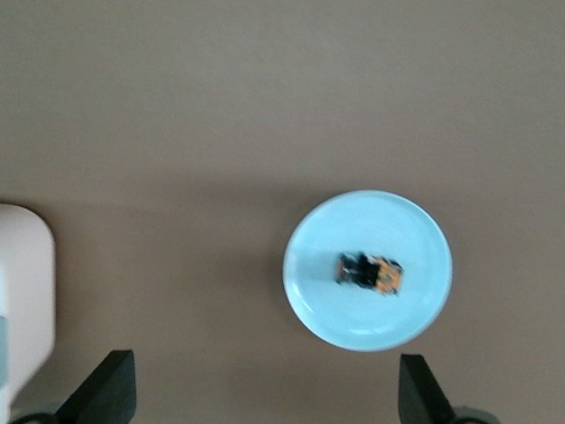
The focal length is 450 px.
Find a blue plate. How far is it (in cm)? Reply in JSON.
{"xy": [376, 223], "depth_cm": 50.6}
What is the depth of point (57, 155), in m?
0.497
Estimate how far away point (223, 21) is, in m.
0.474
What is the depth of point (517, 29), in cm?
47.6
